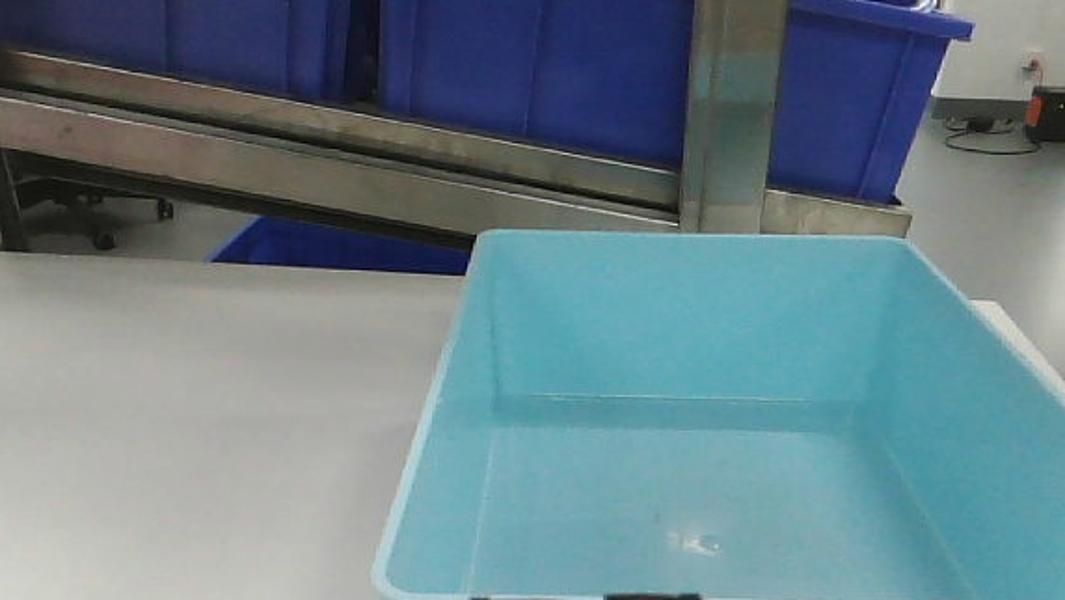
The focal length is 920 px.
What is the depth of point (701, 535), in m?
0.424
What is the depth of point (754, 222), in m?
0.618
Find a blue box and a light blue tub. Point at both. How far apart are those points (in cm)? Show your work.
Blue box: pixel (289, 43), depth ≈ 70.4 cm
Light blue tub: pixel (782, 429), depth ≈ 50.9 cm
Difference across the image ≈ 43.9 cm
Depth difference = 70.4 − 50.9 = 19.5 cm
Straight-line distance = √(difference across the image² + depth difference²) = √(43.9² + 19.5²) = 48.0 cm
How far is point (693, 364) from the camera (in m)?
0.529
